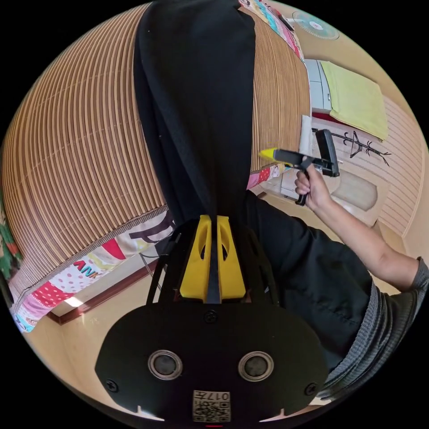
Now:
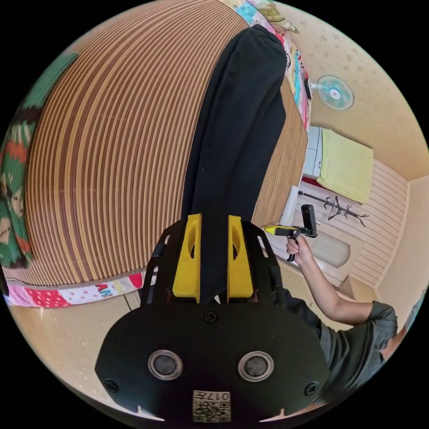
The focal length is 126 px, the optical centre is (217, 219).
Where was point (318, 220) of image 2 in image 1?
[340, 159]
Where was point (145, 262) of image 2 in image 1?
[114, 224]
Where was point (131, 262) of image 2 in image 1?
[97, 227]
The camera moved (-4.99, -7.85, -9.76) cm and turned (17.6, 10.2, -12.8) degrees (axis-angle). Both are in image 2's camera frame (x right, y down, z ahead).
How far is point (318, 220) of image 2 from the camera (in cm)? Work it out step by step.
Same point in image 1: (340, 159)
Lens distortion: too large to triangulate
Estimated depth ≈ 198.1 cm
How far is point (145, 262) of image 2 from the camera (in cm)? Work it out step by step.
Same point in image 1: (114, 224)
Lens distortion: too large to triangulate
Estimated depth ≈ 22.9 cm
